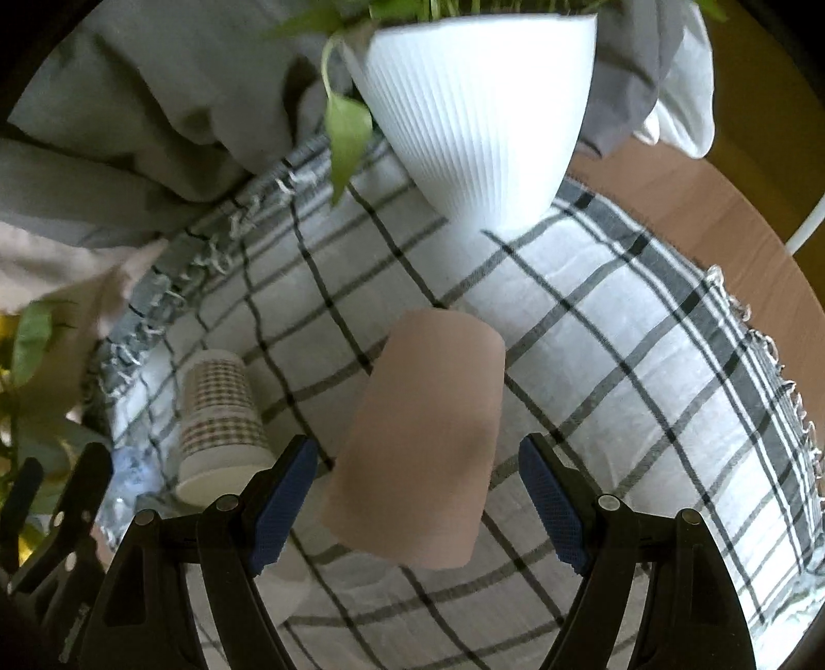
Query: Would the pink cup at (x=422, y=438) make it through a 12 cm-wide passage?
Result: Yes.
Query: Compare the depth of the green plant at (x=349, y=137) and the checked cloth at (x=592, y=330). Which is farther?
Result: The farther one is the checked cloth.
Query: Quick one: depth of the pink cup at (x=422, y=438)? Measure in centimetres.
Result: Roughly 11.4 cm from the viewpoint.
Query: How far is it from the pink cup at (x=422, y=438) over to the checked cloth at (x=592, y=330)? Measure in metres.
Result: Around 0.128 m.
